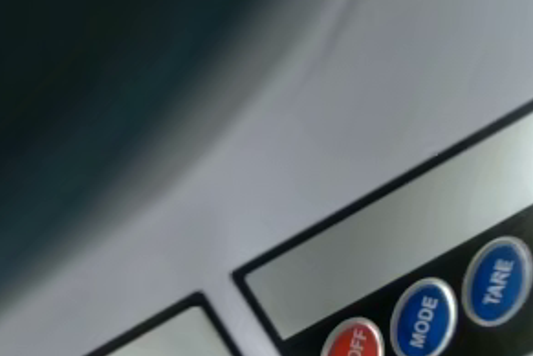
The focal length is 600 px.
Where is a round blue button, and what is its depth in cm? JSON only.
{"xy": [424, 312], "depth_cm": 10.4}
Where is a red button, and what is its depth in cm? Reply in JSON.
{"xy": [350, 353], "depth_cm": 10.6}
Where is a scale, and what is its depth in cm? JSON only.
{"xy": [396, 257], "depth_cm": 10.3}
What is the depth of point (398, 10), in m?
0.097
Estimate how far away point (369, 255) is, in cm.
10.3
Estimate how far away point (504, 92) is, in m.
0.098
